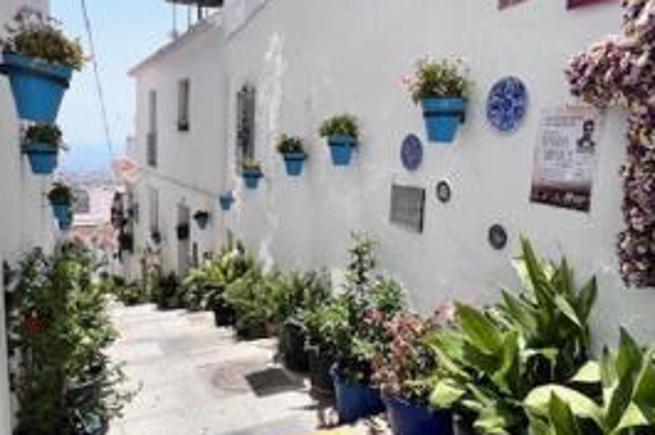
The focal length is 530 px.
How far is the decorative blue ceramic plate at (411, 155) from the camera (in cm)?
354.9
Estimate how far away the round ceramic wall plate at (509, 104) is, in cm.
267.8
